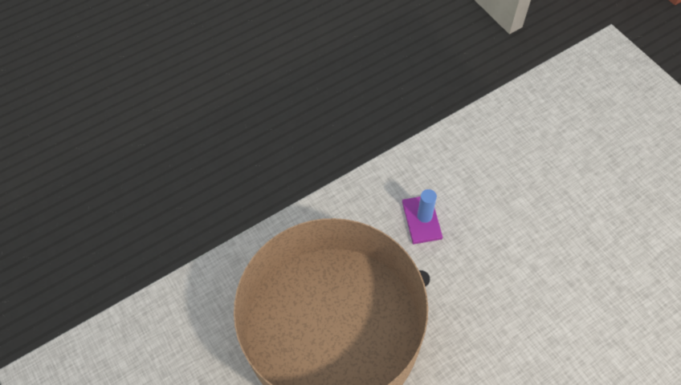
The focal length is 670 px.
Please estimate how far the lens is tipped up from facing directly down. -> Roughly 29 deg
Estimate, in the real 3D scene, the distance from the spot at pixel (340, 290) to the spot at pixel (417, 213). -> Roughly 6.1 inches
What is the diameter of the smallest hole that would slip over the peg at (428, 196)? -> Roughly 0.8 inches
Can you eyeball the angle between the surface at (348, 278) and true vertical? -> Roughly 90 deg
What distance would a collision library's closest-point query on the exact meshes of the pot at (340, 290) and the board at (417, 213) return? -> Roughly 2.0 inches
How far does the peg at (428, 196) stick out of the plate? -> Roughly 2.3 inches
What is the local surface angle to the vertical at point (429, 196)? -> Roughly 90 deg
